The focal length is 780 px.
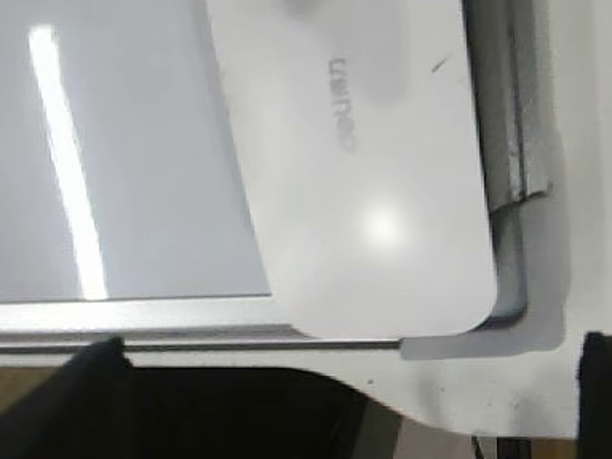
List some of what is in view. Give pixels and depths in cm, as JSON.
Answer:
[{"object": "eraser", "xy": [355, 107], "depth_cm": 19.6}]

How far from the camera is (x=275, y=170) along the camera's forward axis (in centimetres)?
20.8

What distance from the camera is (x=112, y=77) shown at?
24.9cm

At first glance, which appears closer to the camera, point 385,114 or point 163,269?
point 385,114

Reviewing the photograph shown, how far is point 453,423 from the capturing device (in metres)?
0.273

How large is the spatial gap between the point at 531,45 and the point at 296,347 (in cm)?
12.1

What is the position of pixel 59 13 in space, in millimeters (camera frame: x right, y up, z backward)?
(-75, 66, -246)

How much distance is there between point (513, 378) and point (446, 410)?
2.7 cm

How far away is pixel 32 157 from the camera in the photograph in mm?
265

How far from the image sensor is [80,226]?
270mm

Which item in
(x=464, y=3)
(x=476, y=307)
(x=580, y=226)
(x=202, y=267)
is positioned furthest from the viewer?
(x=202, y=267)

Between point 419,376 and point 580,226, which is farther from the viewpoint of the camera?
point 419,376

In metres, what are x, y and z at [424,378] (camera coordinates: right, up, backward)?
(0.041, -0.052, -0.270)

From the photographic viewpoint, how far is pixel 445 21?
0.605 ft

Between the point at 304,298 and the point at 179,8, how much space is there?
0.093 m

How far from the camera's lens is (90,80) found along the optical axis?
0.823ft

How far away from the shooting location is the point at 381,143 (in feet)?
0.648

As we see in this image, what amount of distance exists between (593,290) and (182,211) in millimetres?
134
